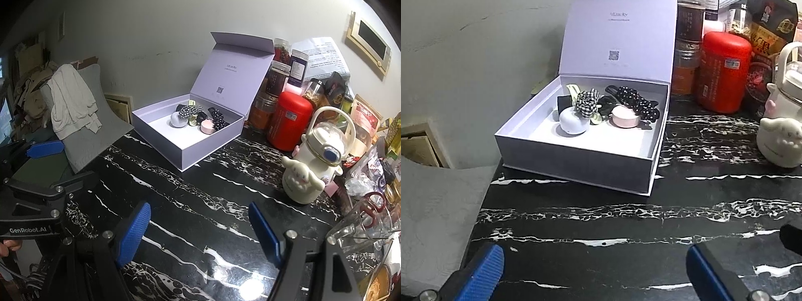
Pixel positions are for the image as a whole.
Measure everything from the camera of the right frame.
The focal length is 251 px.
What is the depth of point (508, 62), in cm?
62.8
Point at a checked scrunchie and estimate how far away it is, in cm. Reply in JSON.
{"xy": [585, 103], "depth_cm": 38.8}
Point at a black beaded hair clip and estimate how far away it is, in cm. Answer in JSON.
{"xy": [637, 100], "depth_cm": 41.5}
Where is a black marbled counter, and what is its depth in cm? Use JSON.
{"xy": [603, 237], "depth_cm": 27.6}
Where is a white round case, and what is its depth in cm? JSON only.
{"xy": [572, 121], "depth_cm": 39.9}
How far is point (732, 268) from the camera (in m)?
0.230
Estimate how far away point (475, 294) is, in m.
0.082
